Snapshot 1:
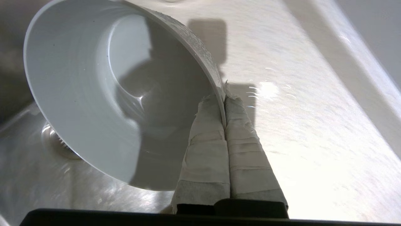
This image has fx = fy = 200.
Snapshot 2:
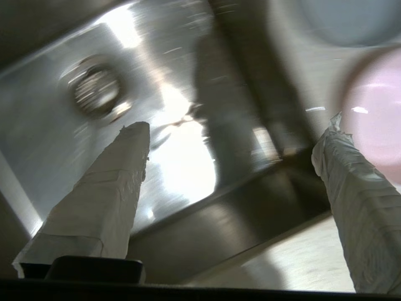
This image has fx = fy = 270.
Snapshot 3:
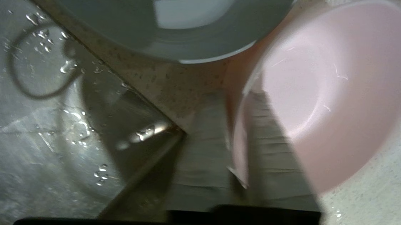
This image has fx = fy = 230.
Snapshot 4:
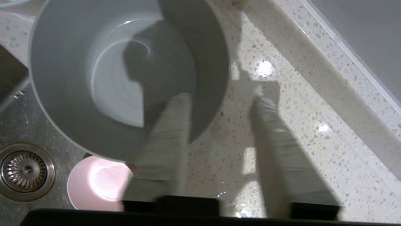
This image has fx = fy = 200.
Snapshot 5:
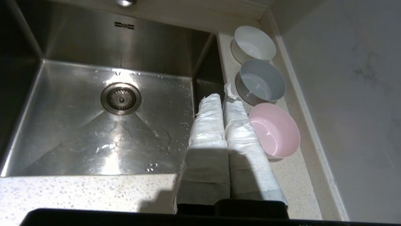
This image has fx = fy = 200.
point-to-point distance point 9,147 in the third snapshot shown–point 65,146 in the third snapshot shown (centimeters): 6.5
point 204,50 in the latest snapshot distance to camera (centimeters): 64.2
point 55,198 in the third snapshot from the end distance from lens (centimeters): 34.3
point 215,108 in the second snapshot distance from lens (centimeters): 47.8
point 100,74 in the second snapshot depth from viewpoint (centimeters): 48.8
